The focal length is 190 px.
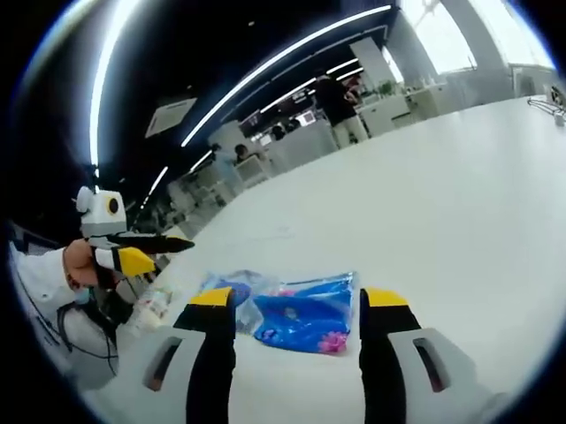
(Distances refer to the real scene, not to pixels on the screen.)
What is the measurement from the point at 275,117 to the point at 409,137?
10.779 feet

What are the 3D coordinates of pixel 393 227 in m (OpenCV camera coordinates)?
(0.157, 0.034, 0.263)

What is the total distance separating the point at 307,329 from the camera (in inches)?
7.20

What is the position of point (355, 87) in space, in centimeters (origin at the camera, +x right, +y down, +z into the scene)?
(175.7, -341.0, 438.5)

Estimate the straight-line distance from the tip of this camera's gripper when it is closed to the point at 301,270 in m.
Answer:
0.176

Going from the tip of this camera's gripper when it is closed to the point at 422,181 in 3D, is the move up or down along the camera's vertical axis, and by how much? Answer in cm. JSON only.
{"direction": "up", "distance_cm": 10.4}

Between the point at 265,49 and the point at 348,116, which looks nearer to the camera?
the point at 348,116

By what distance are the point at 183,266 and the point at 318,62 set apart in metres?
5.563

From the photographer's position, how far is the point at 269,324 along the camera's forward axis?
0.212m

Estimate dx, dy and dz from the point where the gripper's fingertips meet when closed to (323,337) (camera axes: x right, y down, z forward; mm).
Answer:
(20, 86, 35)

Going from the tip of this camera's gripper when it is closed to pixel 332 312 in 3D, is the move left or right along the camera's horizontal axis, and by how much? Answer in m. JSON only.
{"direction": "right", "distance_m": 0.032}

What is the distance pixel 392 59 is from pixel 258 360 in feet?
21.039

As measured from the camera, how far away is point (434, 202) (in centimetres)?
24.7

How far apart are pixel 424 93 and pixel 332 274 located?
331.4 cm

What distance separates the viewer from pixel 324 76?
2199 mm

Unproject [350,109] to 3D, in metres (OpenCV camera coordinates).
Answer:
(0.801, -1.364, 2.308)

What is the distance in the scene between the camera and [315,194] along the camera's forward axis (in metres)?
0.546

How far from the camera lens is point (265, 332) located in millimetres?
203

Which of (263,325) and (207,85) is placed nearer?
(263,325)

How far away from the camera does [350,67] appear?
4062 mm

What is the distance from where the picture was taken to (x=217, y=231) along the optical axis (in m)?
0.762

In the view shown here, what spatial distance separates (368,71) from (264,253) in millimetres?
5770

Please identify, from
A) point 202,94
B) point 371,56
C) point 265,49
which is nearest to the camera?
point 265,49

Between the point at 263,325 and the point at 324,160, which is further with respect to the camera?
the point at 324,160

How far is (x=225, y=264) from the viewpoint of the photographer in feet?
1.493

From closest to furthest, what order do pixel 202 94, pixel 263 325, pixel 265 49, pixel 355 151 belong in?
pixel 263 325 → pixel 355 151 → pixel 265 49 → pixel 202 94
